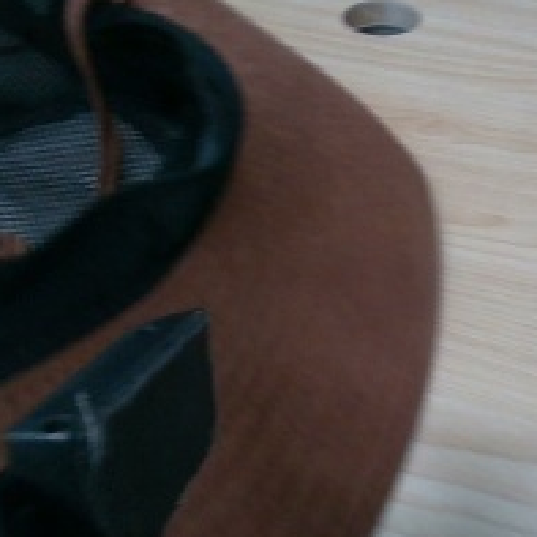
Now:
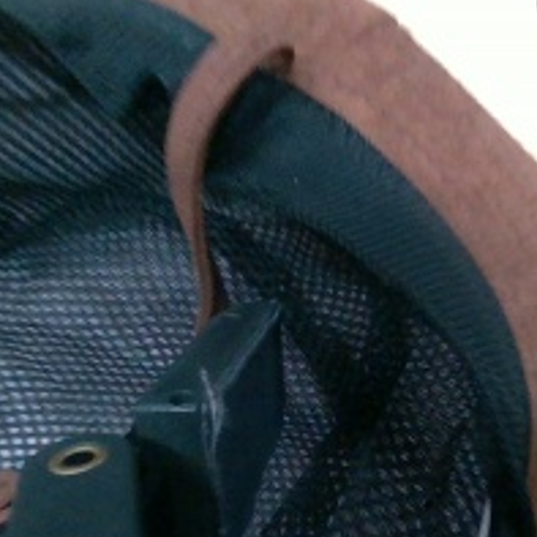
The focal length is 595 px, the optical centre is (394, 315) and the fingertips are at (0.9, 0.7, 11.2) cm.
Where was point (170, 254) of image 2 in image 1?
[93, 129]
